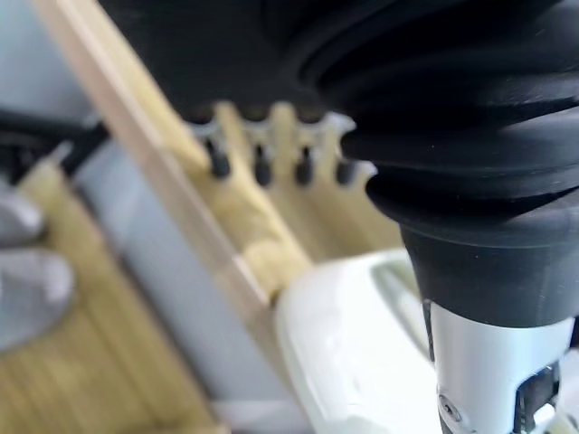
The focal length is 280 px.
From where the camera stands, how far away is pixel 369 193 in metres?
0.090

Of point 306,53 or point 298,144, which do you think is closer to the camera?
point 306,53

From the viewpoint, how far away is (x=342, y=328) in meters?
0.171

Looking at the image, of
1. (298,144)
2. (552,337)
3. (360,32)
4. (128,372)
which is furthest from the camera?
(128,372)

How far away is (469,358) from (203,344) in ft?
1.303

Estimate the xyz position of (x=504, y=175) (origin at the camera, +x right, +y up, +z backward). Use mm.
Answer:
(46, 13, -63)

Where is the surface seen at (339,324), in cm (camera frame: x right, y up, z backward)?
(2.7, -5.5, -17.2)

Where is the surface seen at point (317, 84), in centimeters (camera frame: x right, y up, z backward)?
(0.6, 4.0, -7.7)

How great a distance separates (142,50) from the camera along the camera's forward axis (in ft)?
0.266

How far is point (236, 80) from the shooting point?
0.284 feet

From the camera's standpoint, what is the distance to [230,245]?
18.9cm

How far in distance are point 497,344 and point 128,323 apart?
431 mm

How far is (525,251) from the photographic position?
7.3 cm

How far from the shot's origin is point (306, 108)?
0.336ft

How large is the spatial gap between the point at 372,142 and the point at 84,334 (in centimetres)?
46.2

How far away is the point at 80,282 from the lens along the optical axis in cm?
39.4

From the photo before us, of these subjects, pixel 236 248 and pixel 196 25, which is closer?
pixel 196 25

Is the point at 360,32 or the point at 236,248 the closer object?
the point at 360,32

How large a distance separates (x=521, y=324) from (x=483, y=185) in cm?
5.0

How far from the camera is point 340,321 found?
0.565ft

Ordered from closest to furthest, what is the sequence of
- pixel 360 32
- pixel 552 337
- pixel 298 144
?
pixel 360 32
pixel 552 337
pixel 298 144

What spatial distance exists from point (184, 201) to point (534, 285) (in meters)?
0.185

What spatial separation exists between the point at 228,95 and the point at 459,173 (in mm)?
76
